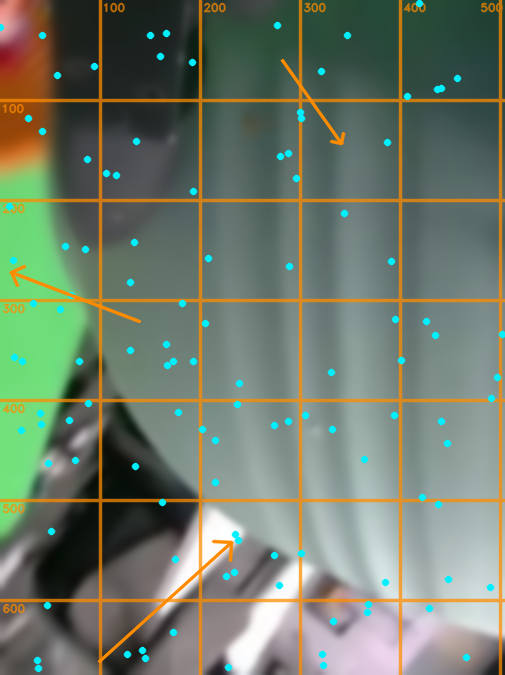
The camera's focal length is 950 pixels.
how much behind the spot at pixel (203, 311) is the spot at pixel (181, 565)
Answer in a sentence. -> The gap is 121.0 centimetres.
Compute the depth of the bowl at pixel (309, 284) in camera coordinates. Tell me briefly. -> Close to 10.7 centimetres.
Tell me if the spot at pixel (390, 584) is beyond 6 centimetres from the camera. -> yes
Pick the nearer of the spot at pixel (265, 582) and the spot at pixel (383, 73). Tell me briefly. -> Closer: the spot at pixel (383, 73)
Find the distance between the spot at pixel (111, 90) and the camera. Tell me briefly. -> Somewhere near 8.9 centimetres.
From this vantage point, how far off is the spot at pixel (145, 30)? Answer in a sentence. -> The camera is 8.1 centimetres from the spot at pixel (145, 30).
